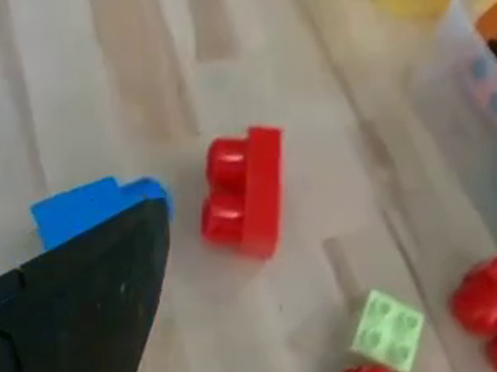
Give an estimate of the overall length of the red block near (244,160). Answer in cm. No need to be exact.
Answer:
~6 centimeters.
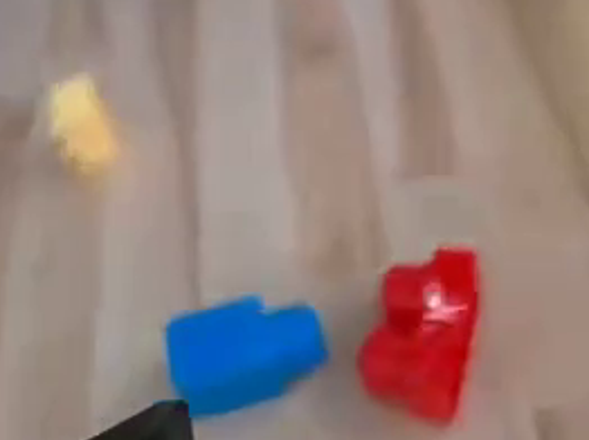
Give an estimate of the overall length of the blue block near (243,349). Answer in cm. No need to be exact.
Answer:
~6 centimeters.
